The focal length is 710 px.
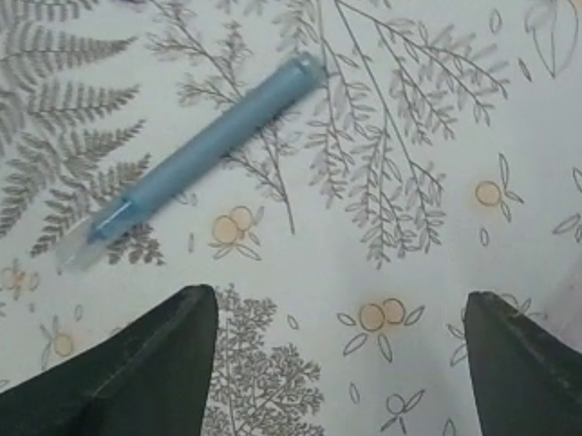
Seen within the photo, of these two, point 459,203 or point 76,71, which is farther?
point 76,71

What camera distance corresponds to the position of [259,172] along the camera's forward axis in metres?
0.255

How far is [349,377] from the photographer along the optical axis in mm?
250

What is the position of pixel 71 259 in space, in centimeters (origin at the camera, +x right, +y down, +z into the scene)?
(-8.3, 1.6, 27.6)

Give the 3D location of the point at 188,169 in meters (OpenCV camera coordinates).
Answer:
(-0.036, -0.017, 0.256)

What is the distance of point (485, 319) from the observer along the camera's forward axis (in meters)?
0.131

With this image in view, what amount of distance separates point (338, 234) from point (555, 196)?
0.075 meters

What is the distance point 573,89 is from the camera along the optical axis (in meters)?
0.226

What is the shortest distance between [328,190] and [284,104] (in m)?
0.034

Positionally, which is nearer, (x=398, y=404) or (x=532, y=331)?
(x=532, y=331)

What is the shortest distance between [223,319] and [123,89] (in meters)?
0.092

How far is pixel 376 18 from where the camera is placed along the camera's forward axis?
0.795ft

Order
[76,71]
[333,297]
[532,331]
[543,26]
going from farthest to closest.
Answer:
1. [76,71]
2. [333,297]
3. [543,26]
4. [532,331]

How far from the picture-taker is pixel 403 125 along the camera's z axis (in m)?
0.241

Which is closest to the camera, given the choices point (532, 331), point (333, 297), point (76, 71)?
point (532, 331)

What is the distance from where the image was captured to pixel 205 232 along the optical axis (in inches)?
10.29

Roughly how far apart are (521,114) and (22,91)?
0.185m

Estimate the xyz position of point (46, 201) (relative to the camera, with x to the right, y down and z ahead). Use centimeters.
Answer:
(-9.3, -0.6, 27.8)

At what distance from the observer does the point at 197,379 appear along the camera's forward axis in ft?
0.449

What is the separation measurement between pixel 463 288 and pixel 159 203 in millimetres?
113

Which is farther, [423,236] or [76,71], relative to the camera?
[76,71]

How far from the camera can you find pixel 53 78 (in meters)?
0.275

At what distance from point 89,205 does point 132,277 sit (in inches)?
1.26
